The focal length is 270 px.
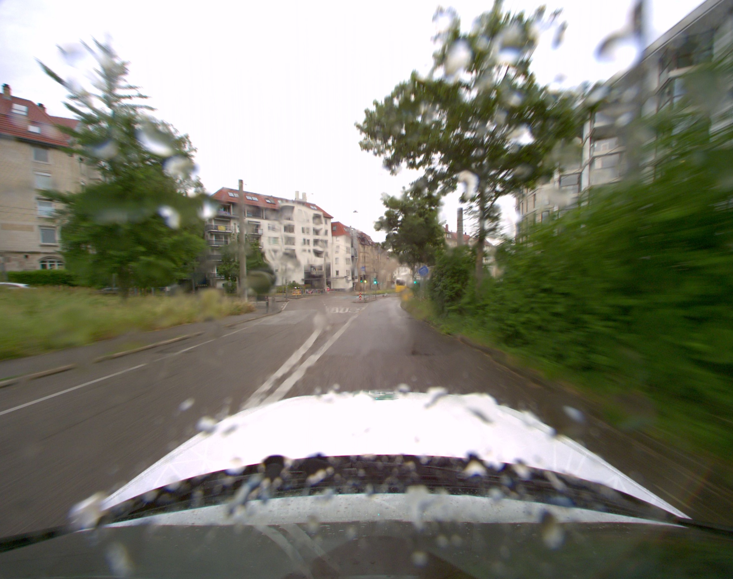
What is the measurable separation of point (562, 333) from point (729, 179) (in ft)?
8.65

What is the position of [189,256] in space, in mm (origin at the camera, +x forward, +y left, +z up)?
(15163, 10064, 1710)

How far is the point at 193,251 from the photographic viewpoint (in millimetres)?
14637

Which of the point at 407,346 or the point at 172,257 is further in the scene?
the point at 172,257

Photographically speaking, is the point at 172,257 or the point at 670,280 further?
the point at 172,257

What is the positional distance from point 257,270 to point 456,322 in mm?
43236

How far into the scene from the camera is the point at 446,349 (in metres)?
6.92

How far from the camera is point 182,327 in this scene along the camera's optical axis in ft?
37.5

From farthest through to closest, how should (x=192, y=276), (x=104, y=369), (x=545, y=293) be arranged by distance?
(x=192, y=276)
(x=104, y=369)
(x=545, y=293)

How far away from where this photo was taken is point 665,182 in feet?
9.08

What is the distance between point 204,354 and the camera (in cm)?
701

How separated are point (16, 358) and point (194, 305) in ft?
24.1

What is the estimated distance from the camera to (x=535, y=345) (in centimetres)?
497

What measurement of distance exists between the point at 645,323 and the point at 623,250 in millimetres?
1229

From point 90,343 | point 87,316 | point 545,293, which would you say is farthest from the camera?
point 87,316

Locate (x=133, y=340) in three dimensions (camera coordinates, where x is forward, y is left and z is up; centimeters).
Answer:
(883, 767, -167)

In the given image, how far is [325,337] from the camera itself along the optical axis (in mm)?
8945

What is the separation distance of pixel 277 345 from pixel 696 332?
7.89m

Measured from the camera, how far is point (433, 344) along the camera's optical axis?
7506mm

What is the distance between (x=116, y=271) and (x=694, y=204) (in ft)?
61.2

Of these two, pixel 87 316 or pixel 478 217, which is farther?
pixel 87 316

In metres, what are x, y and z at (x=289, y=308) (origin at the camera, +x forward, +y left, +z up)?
(22.98, 6.90, -1.71)

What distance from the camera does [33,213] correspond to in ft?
105
